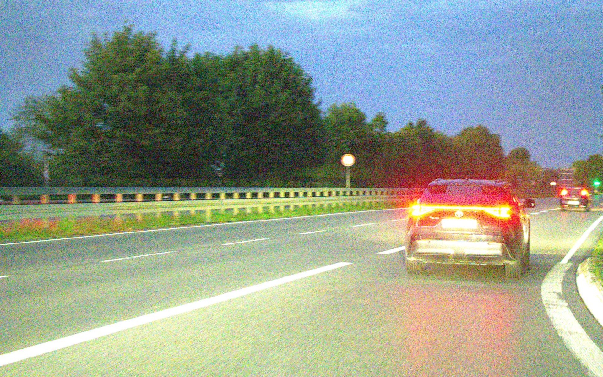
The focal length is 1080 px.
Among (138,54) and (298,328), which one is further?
(138,54)

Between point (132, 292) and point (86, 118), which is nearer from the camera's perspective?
point (132, 292)

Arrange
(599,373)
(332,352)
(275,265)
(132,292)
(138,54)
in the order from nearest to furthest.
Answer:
(599,373) → (332,352) → (132,292) → (275,265) → (138,54)

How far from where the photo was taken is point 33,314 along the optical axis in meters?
11.2

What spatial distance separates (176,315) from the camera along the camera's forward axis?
11467mm

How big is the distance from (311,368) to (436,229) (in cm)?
799

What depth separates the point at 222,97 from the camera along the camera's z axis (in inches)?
3084

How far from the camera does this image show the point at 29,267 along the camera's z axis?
53.1ft

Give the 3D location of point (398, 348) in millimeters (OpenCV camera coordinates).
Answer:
(888, 1461, 9641)

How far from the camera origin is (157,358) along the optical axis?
28.9 ft

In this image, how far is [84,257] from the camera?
1817cm

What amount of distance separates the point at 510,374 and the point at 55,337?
4060 millimetres

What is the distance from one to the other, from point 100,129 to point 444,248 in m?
56.5

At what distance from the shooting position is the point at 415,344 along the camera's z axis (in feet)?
32.6

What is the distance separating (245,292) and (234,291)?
0.16 meters

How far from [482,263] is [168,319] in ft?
21.8

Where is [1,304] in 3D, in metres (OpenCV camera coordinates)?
(-3.28, 1.31, 11.87)

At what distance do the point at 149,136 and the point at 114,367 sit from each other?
6206 centimetres

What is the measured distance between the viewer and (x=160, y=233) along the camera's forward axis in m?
26.0

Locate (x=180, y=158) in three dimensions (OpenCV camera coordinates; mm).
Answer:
(-8567, -1896, 77301)

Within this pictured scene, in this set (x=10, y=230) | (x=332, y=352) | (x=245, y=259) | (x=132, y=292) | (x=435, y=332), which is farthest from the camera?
(x=10, y=230)

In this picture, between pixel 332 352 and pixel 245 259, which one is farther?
pixel 245 259

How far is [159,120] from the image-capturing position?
7065 centimetres
